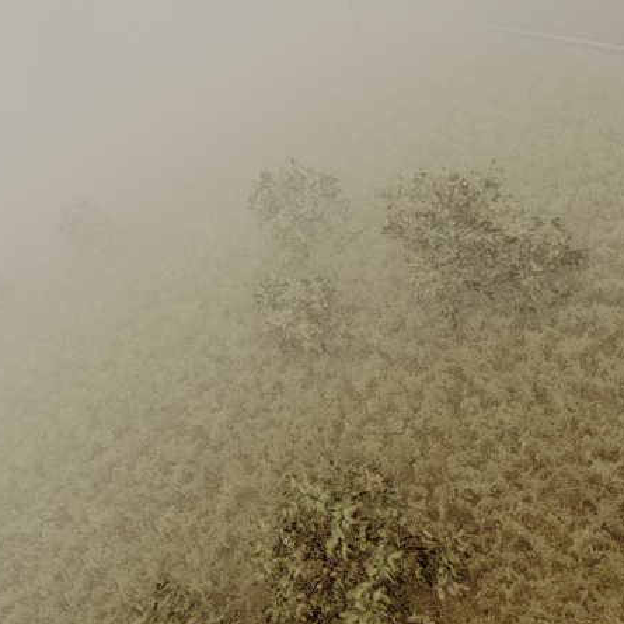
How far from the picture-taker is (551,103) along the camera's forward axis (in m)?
17.3

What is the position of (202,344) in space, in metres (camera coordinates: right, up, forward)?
(-3.46, -1.05, 13.98)

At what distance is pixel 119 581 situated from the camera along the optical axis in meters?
8.37

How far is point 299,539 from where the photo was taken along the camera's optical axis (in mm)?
5894

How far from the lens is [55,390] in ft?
48.9

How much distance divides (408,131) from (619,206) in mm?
10579

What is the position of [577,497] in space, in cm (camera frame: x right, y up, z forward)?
(427, -301, 727)

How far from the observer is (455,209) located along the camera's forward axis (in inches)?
408

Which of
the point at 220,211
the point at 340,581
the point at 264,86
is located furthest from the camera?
the point at 264,86

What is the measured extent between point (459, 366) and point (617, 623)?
4939mm

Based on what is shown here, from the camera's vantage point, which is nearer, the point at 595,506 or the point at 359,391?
the point at 595,506

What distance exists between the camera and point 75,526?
34.1 ft

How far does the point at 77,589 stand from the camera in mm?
9007

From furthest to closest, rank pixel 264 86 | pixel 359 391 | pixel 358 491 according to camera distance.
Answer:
1. pixel 264 86
2. pixel 359 391
3. pixel 358 491

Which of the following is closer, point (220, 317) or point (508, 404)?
point (508, 404)

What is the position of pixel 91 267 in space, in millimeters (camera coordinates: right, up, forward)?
(-10946, 2172, 22006)

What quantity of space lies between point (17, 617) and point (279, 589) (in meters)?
7.13

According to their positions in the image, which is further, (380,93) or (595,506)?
(380,93)

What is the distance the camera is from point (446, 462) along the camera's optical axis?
26.5 ft

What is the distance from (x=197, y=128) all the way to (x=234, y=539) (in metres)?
32.7

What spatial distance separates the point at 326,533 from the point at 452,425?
3.60 m
